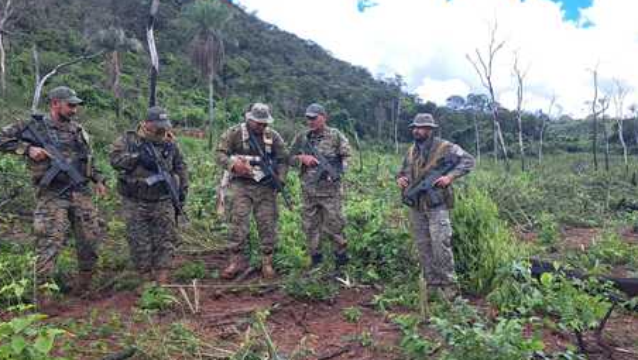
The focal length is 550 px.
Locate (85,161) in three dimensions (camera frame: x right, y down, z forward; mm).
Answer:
(-2139, -166, 5101)

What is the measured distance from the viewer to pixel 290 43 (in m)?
65.8

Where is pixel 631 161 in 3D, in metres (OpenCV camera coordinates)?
(22.05, -1.29, 38.12)

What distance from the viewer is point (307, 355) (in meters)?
3.71

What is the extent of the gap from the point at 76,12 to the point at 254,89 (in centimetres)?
1407

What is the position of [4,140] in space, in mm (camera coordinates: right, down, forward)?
(-2626, -328, 4683)

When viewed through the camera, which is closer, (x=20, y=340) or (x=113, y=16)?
(x=20, y=340)

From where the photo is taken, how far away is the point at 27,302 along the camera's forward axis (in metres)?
4.66

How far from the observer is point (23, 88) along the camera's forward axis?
2798 centimetres

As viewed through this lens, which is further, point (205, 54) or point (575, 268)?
point (205, 54)

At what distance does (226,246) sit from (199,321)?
97.7 inches

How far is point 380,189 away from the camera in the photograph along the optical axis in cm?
1369

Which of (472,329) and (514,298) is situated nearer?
(472,329)

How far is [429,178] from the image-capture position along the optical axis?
5416mm

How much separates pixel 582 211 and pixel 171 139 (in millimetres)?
10945

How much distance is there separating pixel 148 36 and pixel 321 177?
1023 centimetres

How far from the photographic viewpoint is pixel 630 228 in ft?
36.7

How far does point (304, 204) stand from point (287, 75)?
41.8 meters

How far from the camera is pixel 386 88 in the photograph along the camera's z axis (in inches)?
2287

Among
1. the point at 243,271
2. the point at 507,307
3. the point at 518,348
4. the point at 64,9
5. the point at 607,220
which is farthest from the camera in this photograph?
the point at 64,9

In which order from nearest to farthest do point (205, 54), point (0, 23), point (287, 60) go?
point (0, 23)
point (205, 54)
point (287, 60)

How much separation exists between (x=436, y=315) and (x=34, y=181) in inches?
142

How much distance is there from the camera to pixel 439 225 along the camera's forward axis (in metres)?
5.32
